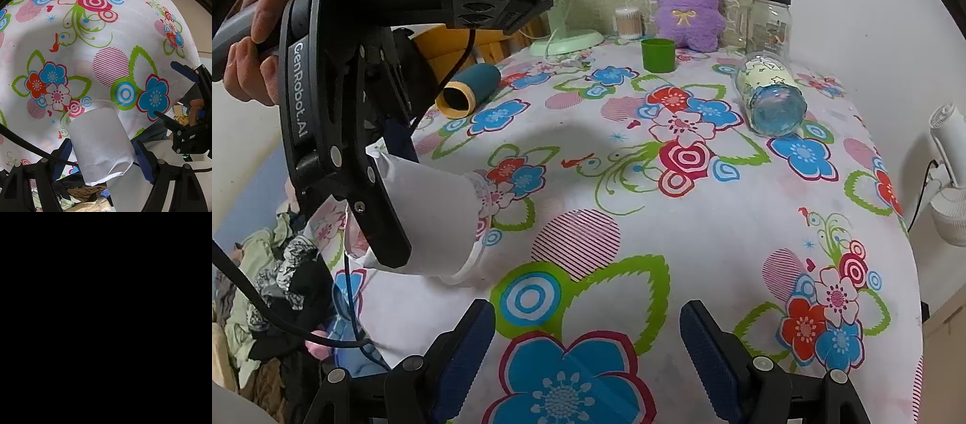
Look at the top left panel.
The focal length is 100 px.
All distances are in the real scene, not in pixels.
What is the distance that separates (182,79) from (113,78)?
0.580 ft

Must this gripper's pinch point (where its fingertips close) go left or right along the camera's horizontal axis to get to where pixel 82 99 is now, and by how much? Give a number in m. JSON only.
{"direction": "left", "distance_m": 0.029}

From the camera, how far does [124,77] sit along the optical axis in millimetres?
151

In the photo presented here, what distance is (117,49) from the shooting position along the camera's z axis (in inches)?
5.26

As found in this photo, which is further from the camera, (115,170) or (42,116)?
(42,116)

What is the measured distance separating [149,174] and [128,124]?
122mm

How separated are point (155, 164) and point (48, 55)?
18.0cm

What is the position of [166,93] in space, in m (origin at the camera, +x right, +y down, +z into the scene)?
(0.126, -0.028, 0.182)

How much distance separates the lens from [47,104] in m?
0.135

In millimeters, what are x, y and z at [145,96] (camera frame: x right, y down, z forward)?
(70, -18, 171)

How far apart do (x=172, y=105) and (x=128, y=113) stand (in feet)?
0.388

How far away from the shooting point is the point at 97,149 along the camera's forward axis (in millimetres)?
82

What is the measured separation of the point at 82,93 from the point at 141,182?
31.1 cm

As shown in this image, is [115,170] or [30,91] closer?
[115,170]

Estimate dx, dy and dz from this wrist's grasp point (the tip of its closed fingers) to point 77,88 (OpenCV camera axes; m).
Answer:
(-0.036, -0.071, 0.013)

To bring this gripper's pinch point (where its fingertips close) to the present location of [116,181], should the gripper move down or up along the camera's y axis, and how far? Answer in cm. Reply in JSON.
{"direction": "down", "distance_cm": 24.9}

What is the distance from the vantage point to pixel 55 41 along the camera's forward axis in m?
0.108

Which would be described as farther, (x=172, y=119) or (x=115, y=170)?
(x=172, y=119)

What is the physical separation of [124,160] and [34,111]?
0.149 meters

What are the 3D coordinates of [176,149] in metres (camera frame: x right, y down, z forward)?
(0.108, 0.064, 0.115)

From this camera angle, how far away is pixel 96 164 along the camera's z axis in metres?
0.076

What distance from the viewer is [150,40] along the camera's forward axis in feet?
0.451

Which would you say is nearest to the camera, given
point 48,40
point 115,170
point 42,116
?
point 115,170

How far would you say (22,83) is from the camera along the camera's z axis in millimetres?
113

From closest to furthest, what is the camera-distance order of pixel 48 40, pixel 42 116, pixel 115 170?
pixel 115 170, pixel 48 40, pixel 42 116

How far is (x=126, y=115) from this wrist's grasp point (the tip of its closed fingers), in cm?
6.9

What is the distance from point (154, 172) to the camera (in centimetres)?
6.0
